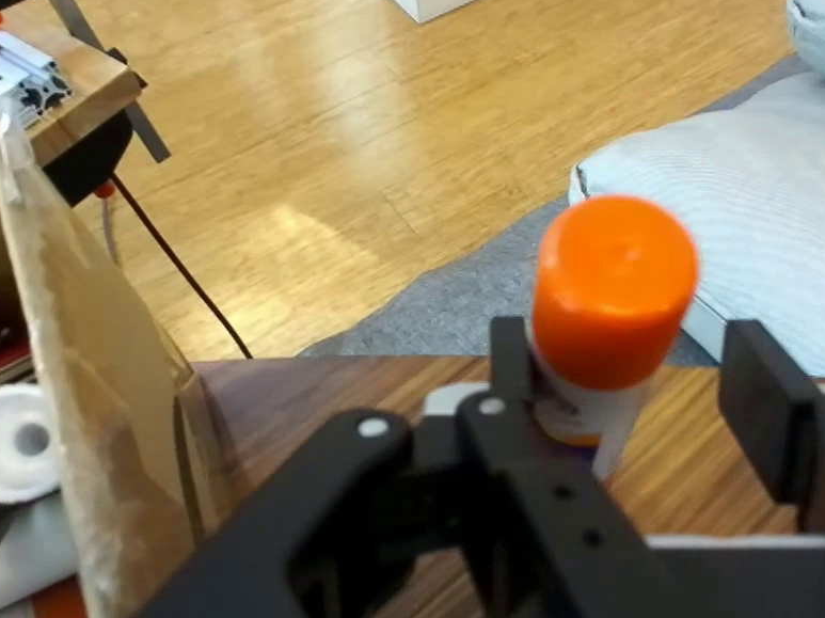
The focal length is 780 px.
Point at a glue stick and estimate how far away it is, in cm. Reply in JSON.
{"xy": [614, 257], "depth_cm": 13.1}
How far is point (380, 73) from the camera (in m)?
1.81
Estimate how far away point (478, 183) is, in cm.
160.8
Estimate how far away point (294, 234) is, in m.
1.54
